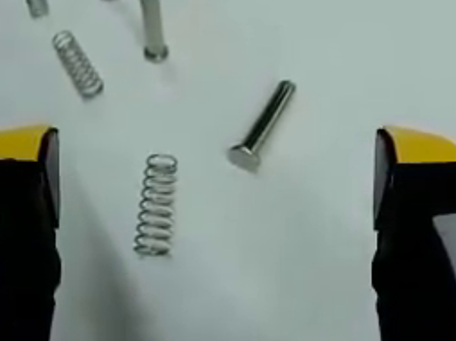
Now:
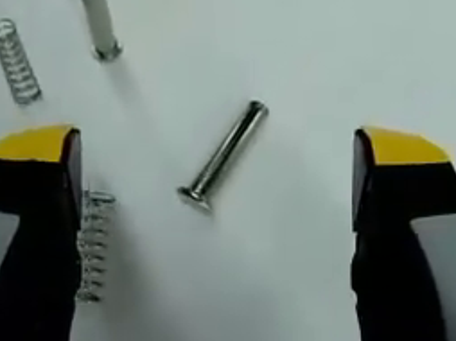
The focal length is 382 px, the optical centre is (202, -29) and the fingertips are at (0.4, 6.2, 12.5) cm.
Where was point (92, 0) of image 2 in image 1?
[149, 5]
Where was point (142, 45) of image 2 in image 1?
[185, 48]
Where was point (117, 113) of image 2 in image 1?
[169, 100]
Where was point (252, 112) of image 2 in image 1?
[283, 89]
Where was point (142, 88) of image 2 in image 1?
[189, 79]
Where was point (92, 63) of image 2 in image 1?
[144, 63]
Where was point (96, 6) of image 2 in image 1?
[151, 11]
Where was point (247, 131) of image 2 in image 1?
[282, 103]
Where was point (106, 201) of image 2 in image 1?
[169, 166]
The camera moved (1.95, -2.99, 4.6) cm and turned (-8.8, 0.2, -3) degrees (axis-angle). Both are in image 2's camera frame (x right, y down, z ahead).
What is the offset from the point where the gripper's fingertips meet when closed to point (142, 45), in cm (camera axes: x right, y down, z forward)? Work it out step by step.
In image 1: (185, 48)
Lens distortion: small
With the camera's turn undone = (185, 48) rotated by (8.8, -0.2, 3) degrees = (182, -13)
Disparity in y = -13 - 45 = -58 px
Pixels from centre = -13 - (-29) = 16 px
Depth = (focal length · move down - pixels from centre · move ahead) / disparity = (382 · (-2.99) - 16 · 4.6) / (-58) = (-1142.18 - 73.6) / (-58) = -1215.78 / (-58) = 21.0 cm
Right of the camera ≈ -3.3 cm
Down from the camera ≈ 4.2 cm
From the fingertips = (right, down, depth) - fingertips = (-3.3, 4.2, 21.0) - (0.4, 6.2, 12.5) = (-3.7, -2.0, 8.5) cm
Would the fingertips close on that exact spot? no
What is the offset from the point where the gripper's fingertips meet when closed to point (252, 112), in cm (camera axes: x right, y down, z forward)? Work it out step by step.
In image 1: (283, 89)
Lens distortion: small
With the camera's turn undone = (283, 89) rotated by (8.8, -0.2, 3) degrees = (274, 31)
Disparity in y = 31 - 112 = -81 px
Pixels from centre = 31 - (-29) = 60 px
Depth = (focal length · move down - pixels from centre · move ahead) / disparity = (382 · (-2.99) - 60 · 4.6) / (-81) = (-1142.18 - 276) / (-81) = -1418.18 / (-81) = 17.5 cm
Right of the camera ≈ 2.4 cm
Down from the camera ≈ 6.8 cm
From the fingertips = (right, down, depth) - fingertips = (2.4, 6.8, 17.5) - (0.4, 6.2, 12.5) = (2.0, 0.6, 5.0) cm
Would the fingertips close on that exact spot? no
